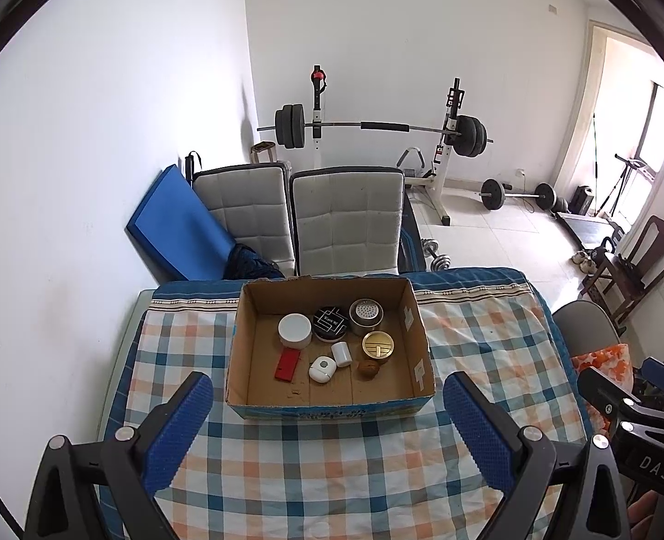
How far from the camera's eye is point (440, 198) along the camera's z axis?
218.7 cm

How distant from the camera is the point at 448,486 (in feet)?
1.172

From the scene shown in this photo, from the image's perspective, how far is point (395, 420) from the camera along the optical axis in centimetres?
45.6

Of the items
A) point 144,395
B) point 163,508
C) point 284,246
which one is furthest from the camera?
point 284,246

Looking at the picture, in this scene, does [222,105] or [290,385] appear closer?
[290,385]

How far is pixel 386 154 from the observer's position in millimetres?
2212

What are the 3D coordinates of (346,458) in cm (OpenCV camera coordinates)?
(2.7, 32.1, 40.8)

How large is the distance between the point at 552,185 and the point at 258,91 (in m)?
2.995

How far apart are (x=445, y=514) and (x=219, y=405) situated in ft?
1.551

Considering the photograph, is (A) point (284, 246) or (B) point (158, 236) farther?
(A) point (284, 246)

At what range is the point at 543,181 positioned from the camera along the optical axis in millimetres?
2322

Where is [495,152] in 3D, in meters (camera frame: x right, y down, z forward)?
(1.530, -1.133, 2.175)

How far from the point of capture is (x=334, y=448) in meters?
0.422

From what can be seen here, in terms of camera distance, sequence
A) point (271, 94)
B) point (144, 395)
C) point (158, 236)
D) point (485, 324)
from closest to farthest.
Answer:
point (144, 395) < point (485, 324) < point (158, 236) < point (271, 94)

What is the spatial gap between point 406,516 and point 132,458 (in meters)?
0.481

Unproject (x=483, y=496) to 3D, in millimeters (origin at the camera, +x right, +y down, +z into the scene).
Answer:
(282, 403, 331)

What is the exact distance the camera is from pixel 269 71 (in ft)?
5.624

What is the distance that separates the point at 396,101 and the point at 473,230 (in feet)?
3.878

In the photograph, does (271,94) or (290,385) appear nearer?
(290,385)

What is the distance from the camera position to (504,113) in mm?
1870

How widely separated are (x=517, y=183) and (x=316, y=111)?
2117 millimetres

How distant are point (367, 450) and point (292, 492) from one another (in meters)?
0.151

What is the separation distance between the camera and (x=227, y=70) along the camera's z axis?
4.083 feet
